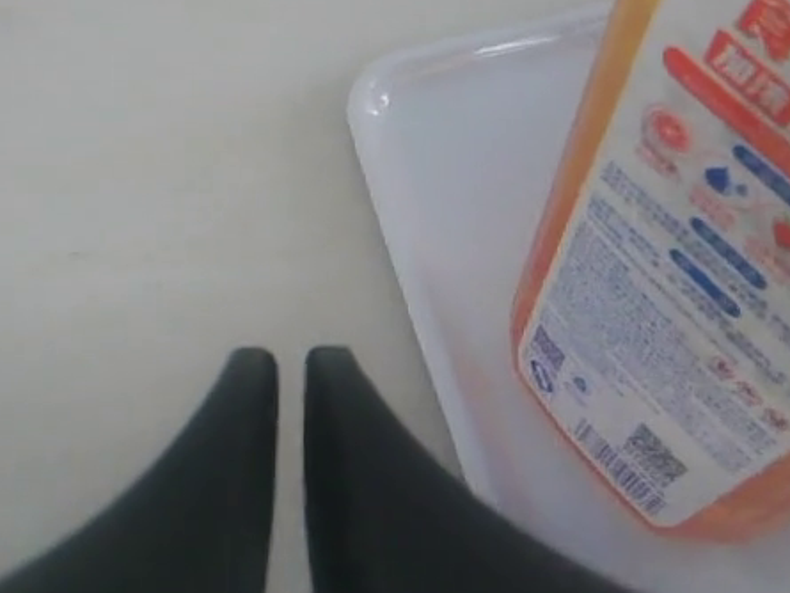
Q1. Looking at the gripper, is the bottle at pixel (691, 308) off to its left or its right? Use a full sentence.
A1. The bottle at pixel (691, 308) is positioned to the gripper's right.

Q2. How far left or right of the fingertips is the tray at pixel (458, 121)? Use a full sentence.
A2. Compared with the fingertips, the tray at pixel (458, 121) sits off to the side by 6.4 cm to the right.

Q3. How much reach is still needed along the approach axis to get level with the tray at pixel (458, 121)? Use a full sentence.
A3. The tray at pixel (458, 121) lies ahead of the gripper tips, along the gripper axis, by 24.0 cm.

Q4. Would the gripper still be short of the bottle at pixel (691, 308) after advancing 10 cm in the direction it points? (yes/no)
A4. no

